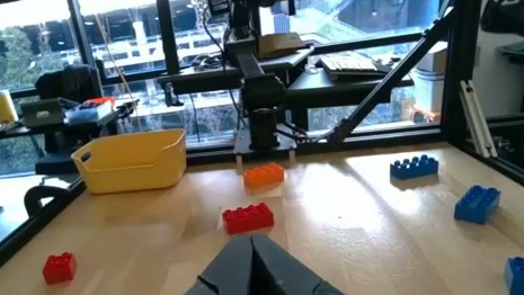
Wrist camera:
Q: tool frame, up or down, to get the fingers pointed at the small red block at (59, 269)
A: Down.
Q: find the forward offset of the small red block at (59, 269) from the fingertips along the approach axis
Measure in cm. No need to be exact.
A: 28 centimeters.
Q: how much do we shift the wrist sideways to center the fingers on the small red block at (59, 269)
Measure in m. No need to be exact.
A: Left 0.20 meters.
